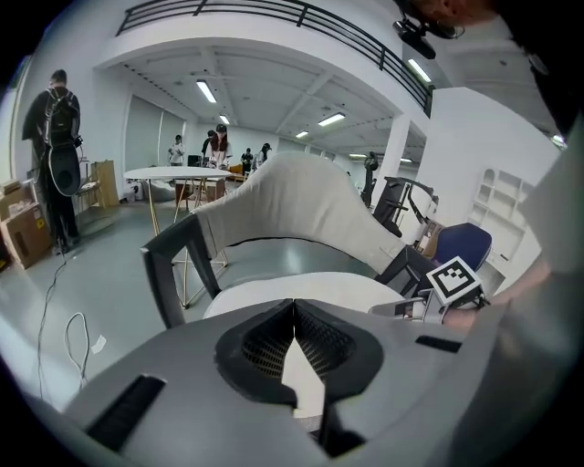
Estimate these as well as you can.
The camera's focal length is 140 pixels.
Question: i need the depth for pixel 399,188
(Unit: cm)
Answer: 153.3 centimeters

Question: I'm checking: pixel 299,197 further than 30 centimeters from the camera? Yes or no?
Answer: yes

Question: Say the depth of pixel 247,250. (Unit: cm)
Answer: 119.1 centimeters

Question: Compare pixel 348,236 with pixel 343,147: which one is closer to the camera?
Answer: pixel 348,236

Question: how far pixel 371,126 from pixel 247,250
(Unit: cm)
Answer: 423.3 centimeters

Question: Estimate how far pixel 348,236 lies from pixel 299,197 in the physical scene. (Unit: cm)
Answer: 18.8 centimeters

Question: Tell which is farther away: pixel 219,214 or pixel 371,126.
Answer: pixel 371,126

